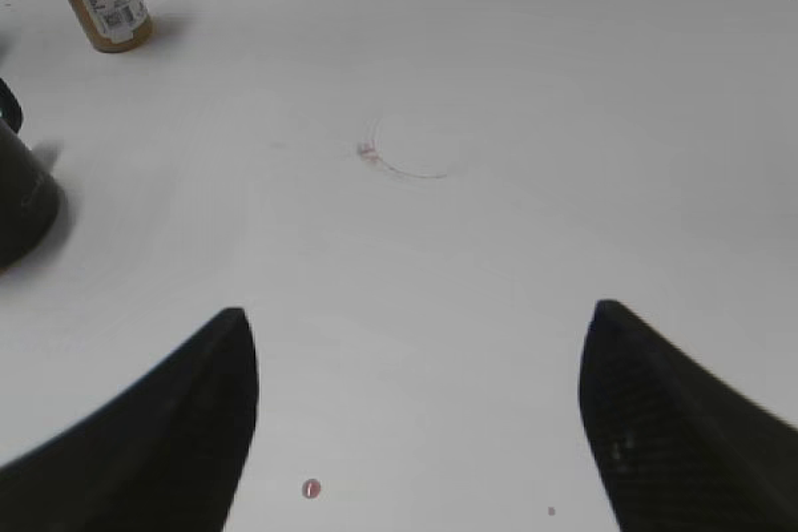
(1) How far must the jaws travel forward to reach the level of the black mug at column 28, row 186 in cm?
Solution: 26.6 centimetres
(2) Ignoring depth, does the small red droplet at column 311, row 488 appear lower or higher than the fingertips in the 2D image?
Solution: Lower
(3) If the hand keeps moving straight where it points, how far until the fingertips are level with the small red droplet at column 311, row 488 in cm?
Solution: 13.3 centimetres
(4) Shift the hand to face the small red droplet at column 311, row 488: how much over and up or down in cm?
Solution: Left by 5.1 centimetres; down by 17.2 centimetres
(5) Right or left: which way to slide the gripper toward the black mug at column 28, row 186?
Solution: Left
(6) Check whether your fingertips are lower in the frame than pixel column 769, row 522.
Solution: No
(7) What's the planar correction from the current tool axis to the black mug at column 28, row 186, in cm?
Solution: Left by 22.6 centimetres; down by 6.8 centimetres
